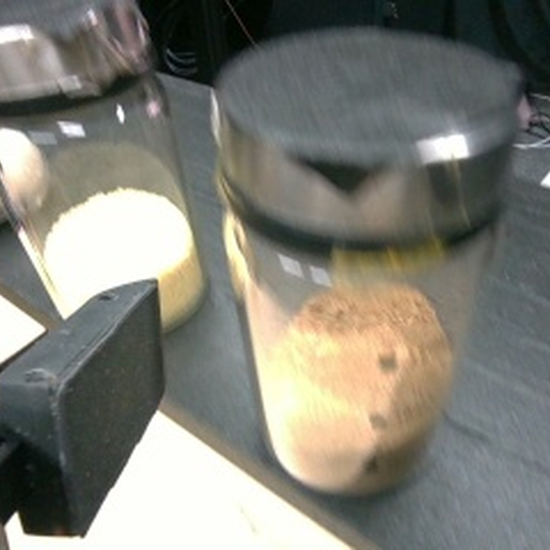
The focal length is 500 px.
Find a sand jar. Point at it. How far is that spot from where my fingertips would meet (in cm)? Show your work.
Where the fingertips would meet: pixel (352, 303), depth ≈ 11.2 cm
Sand jar: pixel (44, 63), depth ≈ 11.7 cm
Ahead = object depth - fingertip depth = 11.7 - 11.2 = 0.5 cm
Right of the fingertips ≈ -7.2 cm
Down from the fingertips ≈ -5.7 cm
Distance = sqrt(ahead^2 + right^2 + down^2) = sqrt(0.5^2 + (-7.2)^2 + (-5.7)^2) = 9.2 cm
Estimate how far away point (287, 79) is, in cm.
8.9
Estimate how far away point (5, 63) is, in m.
0.115
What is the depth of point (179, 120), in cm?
31.7
